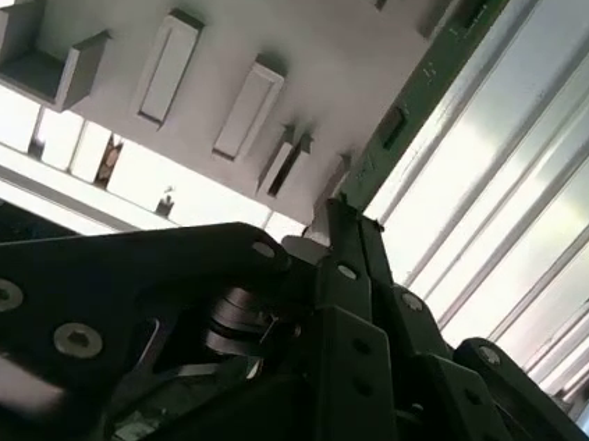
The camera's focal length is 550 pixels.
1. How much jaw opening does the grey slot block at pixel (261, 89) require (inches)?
Around 0.7 inches, I'd say.
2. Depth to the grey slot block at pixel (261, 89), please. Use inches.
Roughly 11.1 inches from the viewpoint.
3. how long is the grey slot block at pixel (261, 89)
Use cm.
Approximately 5.4 centimetres.
